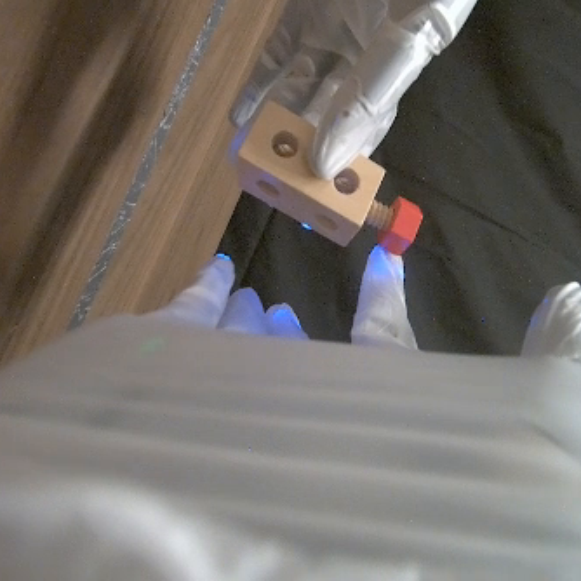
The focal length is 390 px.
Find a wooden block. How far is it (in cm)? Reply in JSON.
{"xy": [279, 180], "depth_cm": 16.0}
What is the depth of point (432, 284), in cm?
62.0
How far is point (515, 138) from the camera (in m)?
0.66
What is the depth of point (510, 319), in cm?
62.7
